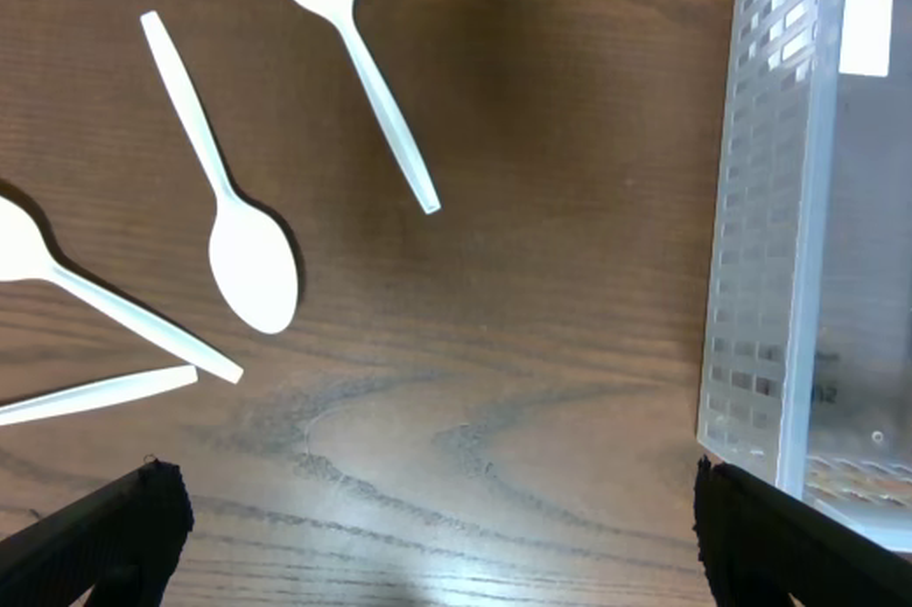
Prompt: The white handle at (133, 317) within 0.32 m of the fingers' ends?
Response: yes

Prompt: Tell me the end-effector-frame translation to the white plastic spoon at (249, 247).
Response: left 0.091 m; down 0.029 m; forward 0.186 m

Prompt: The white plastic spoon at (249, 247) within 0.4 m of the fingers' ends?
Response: yes

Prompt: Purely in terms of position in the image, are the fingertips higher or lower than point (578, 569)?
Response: higher

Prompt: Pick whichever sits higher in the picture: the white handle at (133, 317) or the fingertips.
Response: the white handle at (133, 317)

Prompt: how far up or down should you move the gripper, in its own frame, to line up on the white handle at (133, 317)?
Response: down 0.059 m

